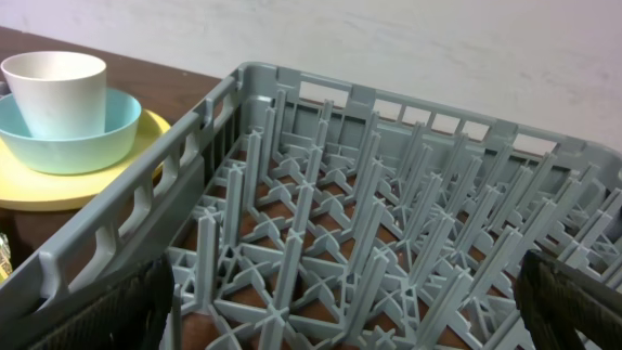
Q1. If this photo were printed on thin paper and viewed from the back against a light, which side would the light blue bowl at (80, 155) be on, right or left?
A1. Right

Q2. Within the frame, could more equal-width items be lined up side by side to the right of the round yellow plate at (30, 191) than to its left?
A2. Yes

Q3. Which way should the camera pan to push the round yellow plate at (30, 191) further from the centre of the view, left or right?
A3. Right

